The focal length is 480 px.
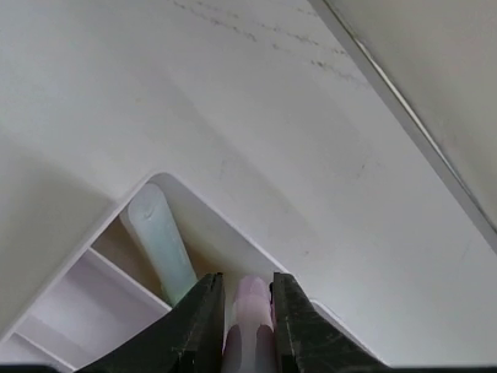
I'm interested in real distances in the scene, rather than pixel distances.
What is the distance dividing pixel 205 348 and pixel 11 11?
318 millimetres

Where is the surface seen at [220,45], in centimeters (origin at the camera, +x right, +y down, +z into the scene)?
(-2.2, -10.9, 38.8)

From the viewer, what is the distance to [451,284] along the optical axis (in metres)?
0.456

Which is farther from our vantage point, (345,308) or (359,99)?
(359,99)

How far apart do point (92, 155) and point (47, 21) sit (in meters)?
0.094

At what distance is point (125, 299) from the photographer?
1.082 feet

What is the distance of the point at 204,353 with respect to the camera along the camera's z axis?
8.7cm

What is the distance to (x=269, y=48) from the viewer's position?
0.405 m

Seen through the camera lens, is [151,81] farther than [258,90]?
No

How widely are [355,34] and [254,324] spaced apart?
1.262ft

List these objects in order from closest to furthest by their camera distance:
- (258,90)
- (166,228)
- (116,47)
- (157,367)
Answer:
1. (157,367)
2. (166,228)
3. (116,47)
4. (258,90)

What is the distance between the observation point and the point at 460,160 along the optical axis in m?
0.472

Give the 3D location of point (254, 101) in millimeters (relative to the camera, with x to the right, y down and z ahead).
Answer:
(5, -68, 394)

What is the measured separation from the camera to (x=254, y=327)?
0.371 ft

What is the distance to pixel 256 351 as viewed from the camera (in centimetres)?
10.2

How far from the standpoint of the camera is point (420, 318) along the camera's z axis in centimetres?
43.6

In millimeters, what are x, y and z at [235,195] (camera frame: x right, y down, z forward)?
(-10, 8, 377)

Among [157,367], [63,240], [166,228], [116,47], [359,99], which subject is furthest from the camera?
[359,99]

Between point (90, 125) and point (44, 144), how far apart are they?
0.106 ft

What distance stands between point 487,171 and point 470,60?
12.3 centimetres

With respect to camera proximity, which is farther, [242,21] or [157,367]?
[242,21]

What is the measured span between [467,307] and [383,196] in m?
0.150

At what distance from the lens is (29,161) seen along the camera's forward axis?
322 mm
